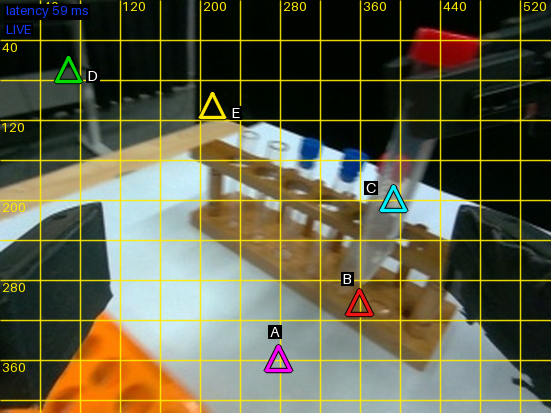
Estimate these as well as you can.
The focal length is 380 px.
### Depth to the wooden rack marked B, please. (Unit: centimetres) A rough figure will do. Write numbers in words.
Thirty centimetres.

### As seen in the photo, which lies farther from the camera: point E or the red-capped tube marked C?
Point E.

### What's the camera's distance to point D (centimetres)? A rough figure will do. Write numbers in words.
One hundred fifty-four centimetres.

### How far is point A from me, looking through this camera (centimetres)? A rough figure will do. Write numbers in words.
Twenty-six centimetres.

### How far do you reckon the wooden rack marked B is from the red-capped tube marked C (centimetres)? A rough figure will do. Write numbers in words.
Sixteen centimetres.

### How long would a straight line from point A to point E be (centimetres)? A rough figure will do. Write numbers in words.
One hundred thirty-eight centimetres.

